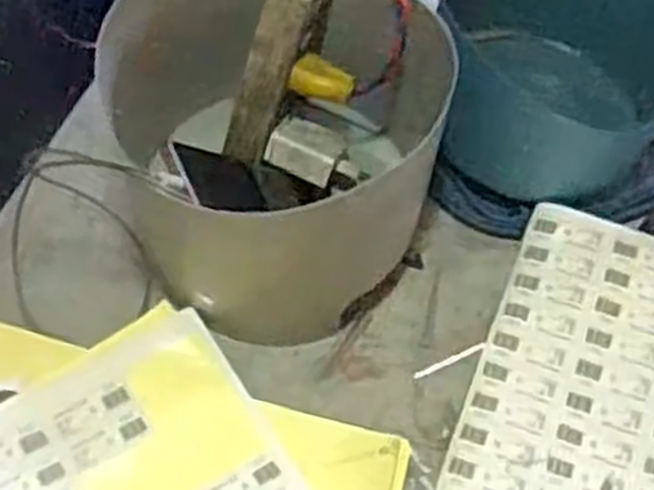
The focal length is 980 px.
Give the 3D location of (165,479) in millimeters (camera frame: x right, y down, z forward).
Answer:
(-106, 153, 645)

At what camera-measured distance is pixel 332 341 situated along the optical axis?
0.727 metres

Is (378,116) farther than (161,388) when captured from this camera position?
Yes

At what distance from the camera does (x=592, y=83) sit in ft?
2.528

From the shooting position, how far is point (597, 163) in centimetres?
77.4

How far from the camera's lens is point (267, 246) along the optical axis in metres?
0.617

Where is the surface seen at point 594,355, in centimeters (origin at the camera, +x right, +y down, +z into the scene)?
(18.7, 7.7, 69.2)

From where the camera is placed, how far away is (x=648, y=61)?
2.496 feet

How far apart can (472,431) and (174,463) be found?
20.1cm

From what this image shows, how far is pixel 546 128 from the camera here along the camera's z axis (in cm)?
77.9

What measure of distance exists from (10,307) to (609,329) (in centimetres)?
44.2

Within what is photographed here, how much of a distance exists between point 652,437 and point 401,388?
17.3 cm

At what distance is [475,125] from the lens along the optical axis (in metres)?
0.782

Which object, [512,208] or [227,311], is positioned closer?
[227,311]

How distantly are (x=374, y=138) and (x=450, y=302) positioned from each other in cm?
13.9

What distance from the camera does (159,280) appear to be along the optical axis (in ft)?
2.371

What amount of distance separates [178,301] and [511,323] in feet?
0.792

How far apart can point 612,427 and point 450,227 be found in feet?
0.665

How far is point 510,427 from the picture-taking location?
671mm

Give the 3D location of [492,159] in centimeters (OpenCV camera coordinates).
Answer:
(13.2, -6.9, 78.3)

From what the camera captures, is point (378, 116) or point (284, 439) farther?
point (378, 116)
